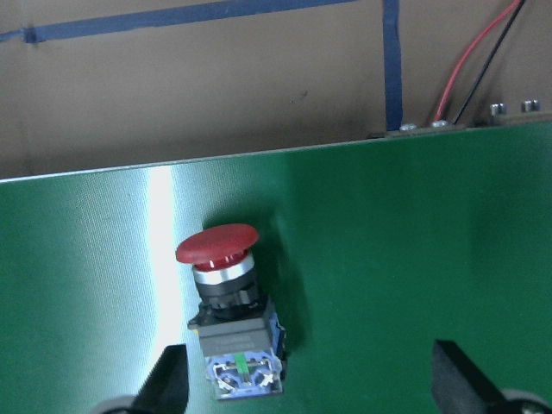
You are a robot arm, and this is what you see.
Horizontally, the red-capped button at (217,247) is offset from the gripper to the left.
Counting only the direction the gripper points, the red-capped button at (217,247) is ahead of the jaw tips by 0.017 metres.
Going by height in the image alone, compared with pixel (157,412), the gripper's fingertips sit higher.
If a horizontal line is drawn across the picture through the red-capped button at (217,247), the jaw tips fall below it.
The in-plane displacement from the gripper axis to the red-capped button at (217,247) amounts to 0.038 metres left and 0.038 metres up.
